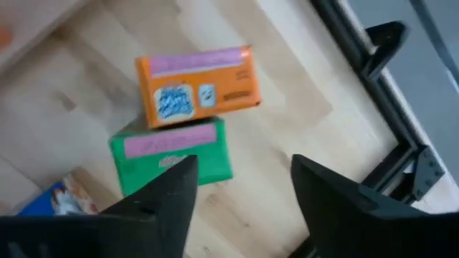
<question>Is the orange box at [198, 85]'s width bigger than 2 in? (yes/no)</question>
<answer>no</answer>
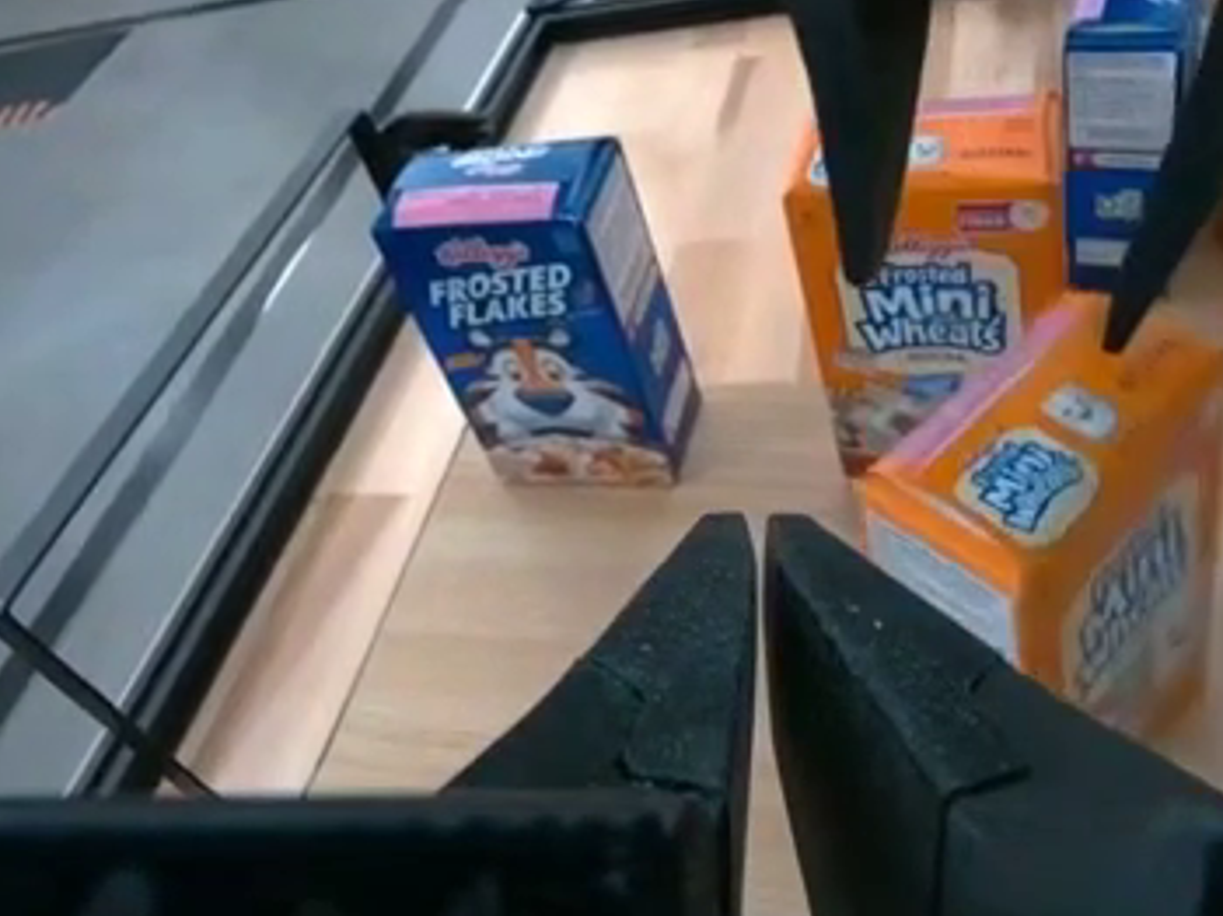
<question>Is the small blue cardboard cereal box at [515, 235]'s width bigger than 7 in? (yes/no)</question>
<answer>no</answer>
